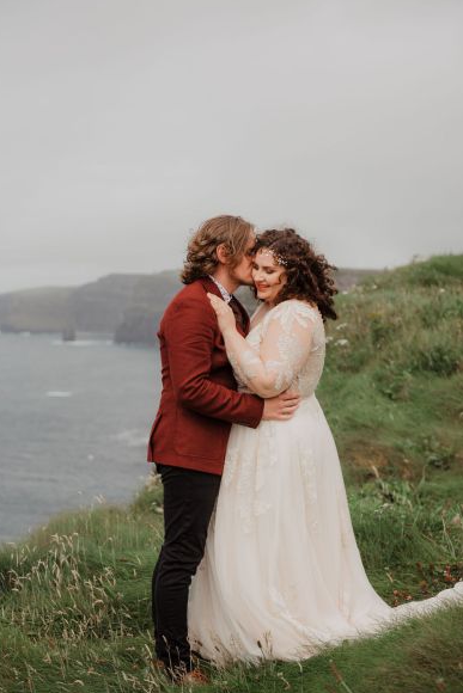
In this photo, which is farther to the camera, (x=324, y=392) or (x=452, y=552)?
(x=324, y=392)

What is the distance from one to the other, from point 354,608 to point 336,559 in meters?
0.32

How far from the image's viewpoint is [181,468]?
4691mm

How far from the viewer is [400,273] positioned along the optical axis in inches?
766

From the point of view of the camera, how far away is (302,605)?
4820mm

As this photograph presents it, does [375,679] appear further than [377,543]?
No

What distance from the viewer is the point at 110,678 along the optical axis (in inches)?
182

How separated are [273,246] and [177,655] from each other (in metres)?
2.56

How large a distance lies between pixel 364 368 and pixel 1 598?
7.90m

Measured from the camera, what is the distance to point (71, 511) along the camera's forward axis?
11.4 m

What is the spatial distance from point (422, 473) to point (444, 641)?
580 cm

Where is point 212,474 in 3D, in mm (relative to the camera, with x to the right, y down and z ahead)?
(-116, 781, 4754)

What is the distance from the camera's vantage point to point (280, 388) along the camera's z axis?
15.6 ft

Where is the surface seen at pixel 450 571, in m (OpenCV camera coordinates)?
(1.63, 1.68, 5.83)

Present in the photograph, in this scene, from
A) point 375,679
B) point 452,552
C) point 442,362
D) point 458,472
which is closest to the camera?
point 375,679

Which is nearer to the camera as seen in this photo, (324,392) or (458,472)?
(458,472)

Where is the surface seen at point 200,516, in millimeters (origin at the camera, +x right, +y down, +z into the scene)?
(-187, 1027, 4715)

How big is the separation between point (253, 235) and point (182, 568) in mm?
2100

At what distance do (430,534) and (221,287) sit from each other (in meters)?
2.87

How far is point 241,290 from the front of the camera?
34.8m

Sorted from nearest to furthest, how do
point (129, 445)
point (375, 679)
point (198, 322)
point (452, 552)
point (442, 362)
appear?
point (375, 679), point (198, 322), point (452, 552), point (442, 362), point (129, 445)

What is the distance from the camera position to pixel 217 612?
4.92m

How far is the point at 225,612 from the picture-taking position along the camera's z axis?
4.79 meters
